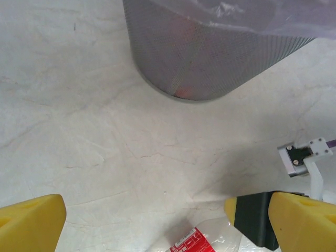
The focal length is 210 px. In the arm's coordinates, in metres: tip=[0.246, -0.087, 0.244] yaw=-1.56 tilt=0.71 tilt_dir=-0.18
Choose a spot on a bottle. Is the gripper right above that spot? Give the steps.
Bottle: pixel (190, 242)
Going straight down, the gripper lands at: (141, 185)
Gap right in the picture ≈ 0.065 m
Gap up in the picture ≈ -0.074 m
Picture right, in the arm's axes = (cos(yaw), sin(yaw)) = (cos(-1.56), sin(-1.56)) = (0.011, -1.000)
Picture up, in the arm's axes = (-sin(yaw), cos(yaw)) = (1.000, 0.011)
Move = gap right × picture right + gap up × picture up = 0.065 × (0.011, -1.000) + (-0.074) × (1.000, 0.011) = (-0.073, -0.066) m
New position = tip + move = (0.246, -0.087) + (-0.073, -0.066) = (0.173, -0.153) m
Length of the move = √((-0.073)² + (-0.066)²) = 0.098 m
Lined up (within 0.02 m)? 0.098 ≥ 0.02, so no
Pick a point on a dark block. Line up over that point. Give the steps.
Dark block: pixel (255, 223)
Going straight down, the gripper lands at: (141, 185)
Gap right in the picture ≈ 0.120 m
Gap up in the picture ≈ -0.037 m
Picture right, in the arm's axes = (cos(yaw), sin(yaw)) = (cos(-1.56), sin(-1.56)) = (0.011, -1.000)
Picture up, in the arm's axes = (-sin(yaw), cos(yaw)) = (1.000, 0.011)
Move = gap right × picture right + gap up × picture up = 0.120 × (0.011, -1.000) + (-0.037) × (1.000, 0.011) = (-0.036, -0.120) m
New position = tip + move = (0.246, -0.087) + (-0.036, -0.120) = (0.210, -0.207) m
Length of the move = √((-0.036)² + (-0.120)²) = 0.125 m
Lined up to begin with (within 0.02 m)? 0.125 ≥ 0.02, so no
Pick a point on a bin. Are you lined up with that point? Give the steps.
Bin: pixel (210, 58)
Going straight down, the gripper lands at: (141, 185)
Gap right in the picture ≈ 0.055 m
Gap up in the picture ≈ 0.121 m
Picture right, in the arm's axes = (cos(yaw), sin(yaw)) = (cos(-1.56), sin(-1.56)) = (0.011, -1.000)
Picture up, in the arm's axes = (-sin(yaw), cos(yaw)) = (1.000, 0.011)
Move = gap right × picture right + gap up × picture up = 0.055 × (0.011, -1.000) + 0.121 × (1.000, 0.011) = (0.122, -0.054) m
New position = tip + move = (0.246, -0.087) + (0.122, -0.054) = (0.368, -0.141) m
Length of the move = √(0.122² + (-0.054)²) = 0.133 m
Lined up (within 0.02 m)? 0.133 ≥ 0.02, so no
